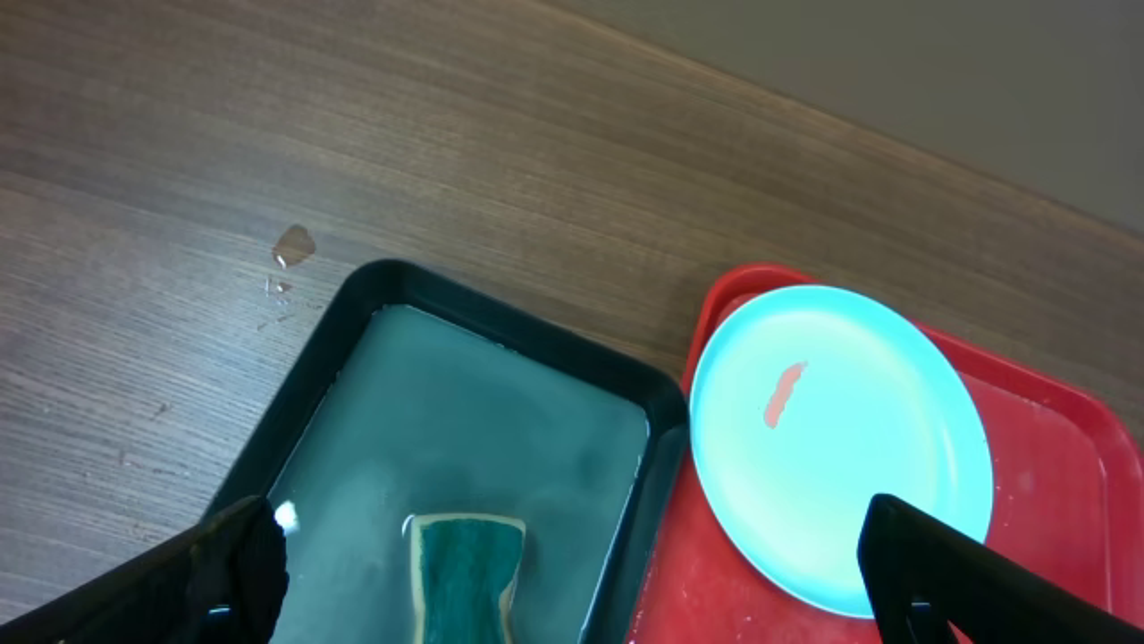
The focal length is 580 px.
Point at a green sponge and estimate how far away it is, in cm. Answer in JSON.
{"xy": [467, 551], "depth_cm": 27.0}
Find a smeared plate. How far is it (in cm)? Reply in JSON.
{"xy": [819, 365], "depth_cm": 35.8}
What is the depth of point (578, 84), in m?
0.411
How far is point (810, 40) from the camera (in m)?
0.407
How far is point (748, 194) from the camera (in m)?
0.403
